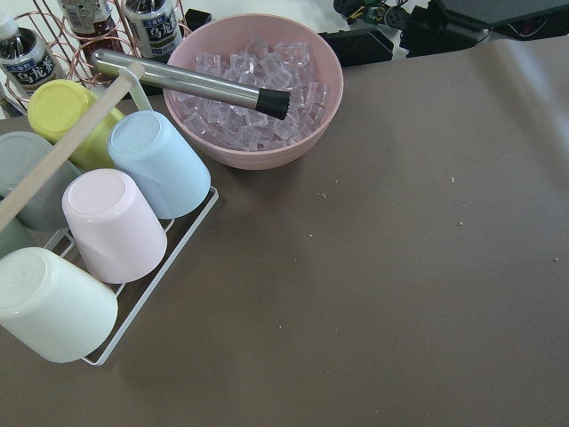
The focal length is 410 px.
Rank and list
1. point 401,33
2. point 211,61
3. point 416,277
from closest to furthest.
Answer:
point 416,277 < point 211,61 < point 401,33

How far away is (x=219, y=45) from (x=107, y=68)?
0.482 ft

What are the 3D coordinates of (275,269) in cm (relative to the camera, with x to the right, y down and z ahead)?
(-1.1, 6.0, 46.8)

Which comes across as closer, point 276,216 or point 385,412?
point 385,412

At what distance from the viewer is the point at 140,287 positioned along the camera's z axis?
456 millimetres

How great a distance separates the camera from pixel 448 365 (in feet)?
1.411

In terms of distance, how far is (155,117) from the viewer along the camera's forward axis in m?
0.352

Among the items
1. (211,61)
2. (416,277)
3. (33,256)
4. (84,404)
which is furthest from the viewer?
(211,61)

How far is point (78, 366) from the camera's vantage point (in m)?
0.421

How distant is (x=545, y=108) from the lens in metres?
0.568

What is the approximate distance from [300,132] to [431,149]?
18.1 cm

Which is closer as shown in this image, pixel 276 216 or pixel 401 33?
pixel 276 216

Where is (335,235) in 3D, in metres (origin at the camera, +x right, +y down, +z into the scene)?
(0.060, 0.023, 0.487)

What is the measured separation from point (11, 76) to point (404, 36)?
583 millimetres

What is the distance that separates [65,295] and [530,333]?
45.4 centimetres

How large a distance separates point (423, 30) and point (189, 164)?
48.4 cm

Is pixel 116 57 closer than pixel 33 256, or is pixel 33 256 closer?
pixel 33 256

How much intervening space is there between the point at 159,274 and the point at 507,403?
387mm

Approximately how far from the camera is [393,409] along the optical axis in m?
0.412

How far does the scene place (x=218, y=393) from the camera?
0.414m

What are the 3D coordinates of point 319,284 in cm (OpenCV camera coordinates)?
(3.9, 7.6, 46.2)

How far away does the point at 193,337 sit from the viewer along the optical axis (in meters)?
0.436

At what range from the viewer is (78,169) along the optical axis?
408 mm
